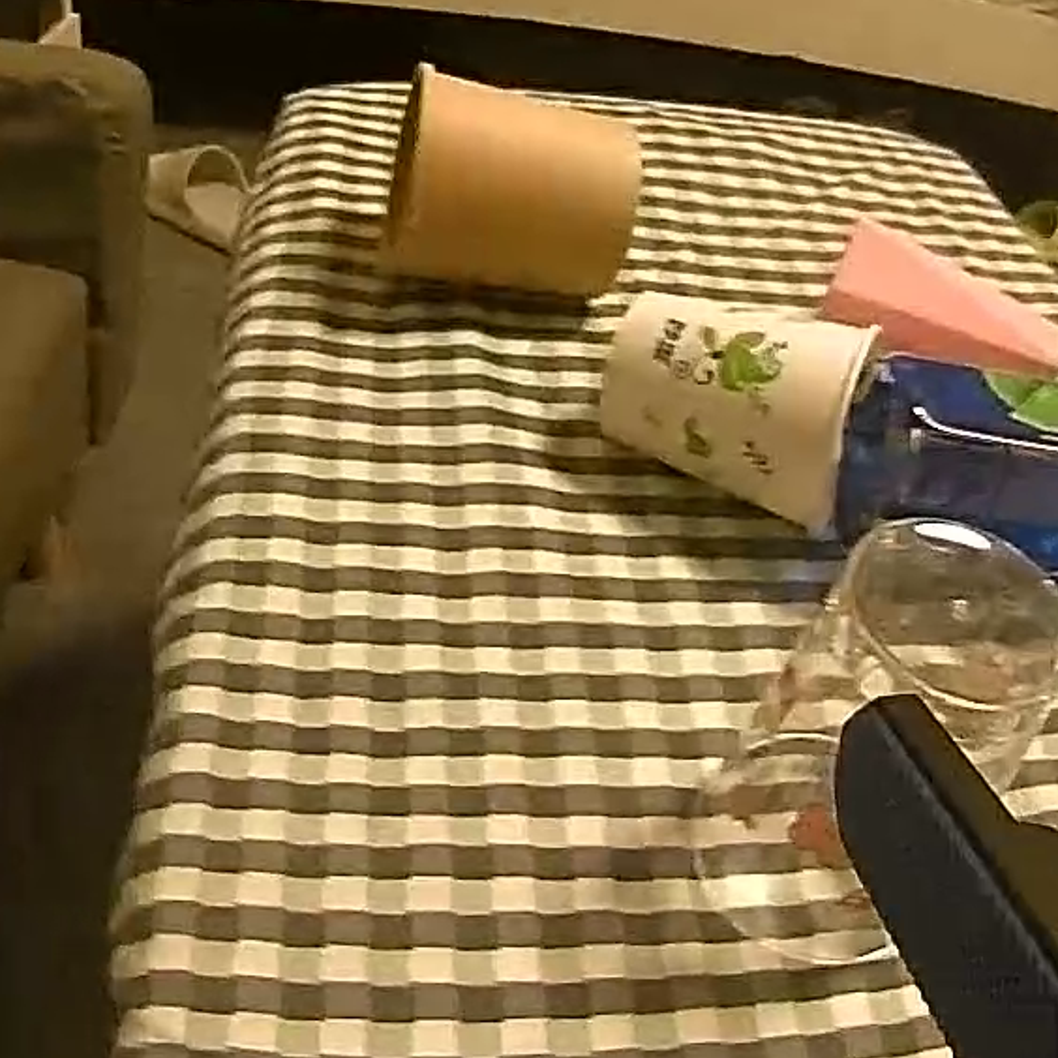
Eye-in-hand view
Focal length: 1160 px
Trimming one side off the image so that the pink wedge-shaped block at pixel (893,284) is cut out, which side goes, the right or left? right
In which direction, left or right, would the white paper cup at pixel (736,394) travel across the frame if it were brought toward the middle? left
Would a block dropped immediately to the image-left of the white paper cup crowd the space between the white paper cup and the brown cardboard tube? yes
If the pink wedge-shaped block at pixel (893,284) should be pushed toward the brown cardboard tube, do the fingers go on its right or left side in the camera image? right
